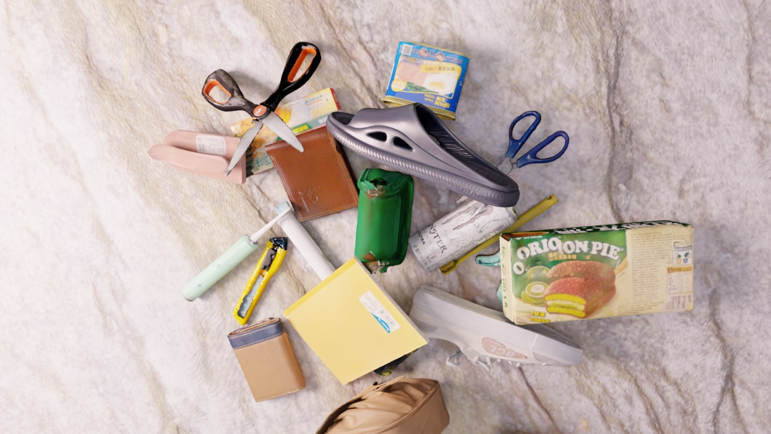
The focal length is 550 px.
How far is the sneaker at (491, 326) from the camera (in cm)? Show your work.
Edges: (411, 306), (577, 364)
Physical size across the line of sight ≈ 24.0 cm
Apparent size = sqrt((577 - 411)^2 + (364 - 306)^2) = 176 px
Depth = focal length * physical size / apparent size = 550 * 24.0 / 176 = 75.0 cm
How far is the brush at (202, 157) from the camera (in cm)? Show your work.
Edges: (147, 150), (246, 173)
Physical size across the line of sight ≈ 14.1 cm
Apparent size = sqrt((246 - 147)^2 + (173 - 150)^2) = 102 px
Depth = focal length * physical size / apparent size = 550 * 14.1 / 102 = 76.0 cm
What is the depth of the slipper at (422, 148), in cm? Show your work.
Edges: (328, 115), (519, 190)
Physical size across the line of sight ≈ 26.0 cm
Apparent size = sqrt((519 - 328)^2 + (190 - 115)^2) = 205 px
Depth = focal length * physical size / apparent size = 550 * 26.0 / 205 = 69.8 cm
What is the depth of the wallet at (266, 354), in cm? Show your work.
Edges: (252, 323), (280, 396)
Physical size across the line of sight ≈ 11.7 cm
Apparent size = sqrt((280 - 252)^2 + (396 - 323)^2) = 78 px
Depth = focal length * physical size / apparent size = 550 * 11.7 / 78 = 82.5 cm
